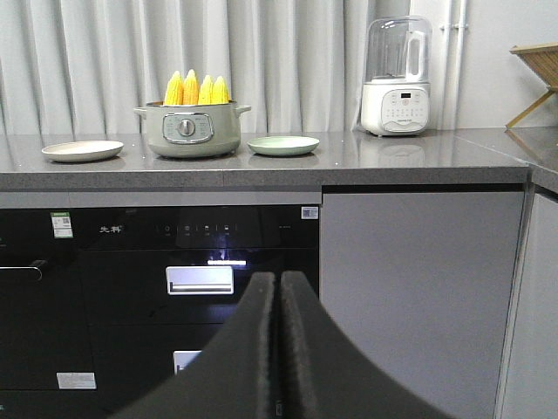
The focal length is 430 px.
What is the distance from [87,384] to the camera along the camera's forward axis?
1156 mm

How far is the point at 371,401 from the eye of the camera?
6.3 centimetres

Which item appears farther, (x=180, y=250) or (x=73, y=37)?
(x=73, y=37)

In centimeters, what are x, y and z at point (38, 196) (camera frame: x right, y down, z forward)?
(-56.0, 0.2, 101.0)

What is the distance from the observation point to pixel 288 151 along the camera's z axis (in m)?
1.088

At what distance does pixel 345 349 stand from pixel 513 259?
1.107m

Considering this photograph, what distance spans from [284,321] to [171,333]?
3.603ft

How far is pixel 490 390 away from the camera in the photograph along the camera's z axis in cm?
114.4

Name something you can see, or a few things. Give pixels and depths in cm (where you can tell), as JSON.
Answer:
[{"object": "wooden rack", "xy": [540, 73], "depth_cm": 134.9}, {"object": "cream plate", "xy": [83, 151], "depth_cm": 116.7}, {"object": "light green plate", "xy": [283, 145]}, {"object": "pale green electric pot", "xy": [187, 131], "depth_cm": 103.1}, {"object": "white blender", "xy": [397, 78], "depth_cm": 137.8}]

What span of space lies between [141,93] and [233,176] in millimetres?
790

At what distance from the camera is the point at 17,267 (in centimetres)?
103.9

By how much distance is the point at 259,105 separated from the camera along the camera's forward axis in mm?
1550

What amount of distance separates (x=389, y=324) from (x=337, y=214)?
322 mm

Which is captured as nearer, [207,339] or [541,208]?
[541,208]

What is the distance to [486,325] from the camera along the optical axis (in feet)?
3.569

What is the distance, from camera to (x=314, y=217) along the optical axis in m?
1.019

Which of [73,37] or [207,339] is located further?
[73,37]

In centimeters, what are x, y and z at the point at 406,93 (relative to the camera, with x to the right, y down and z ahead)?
(38.9, -31.4, 133.3)
